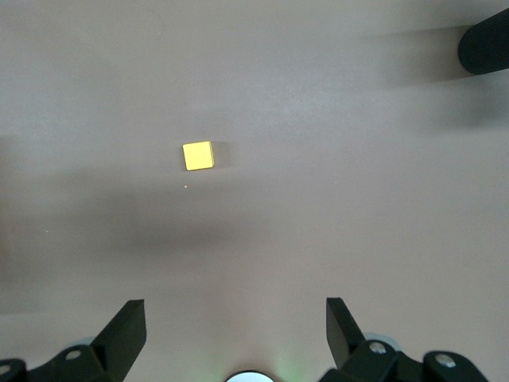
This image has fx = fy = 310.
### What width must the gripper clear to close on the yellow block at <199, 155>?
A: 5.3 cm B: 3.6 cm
A: 5.3 cm

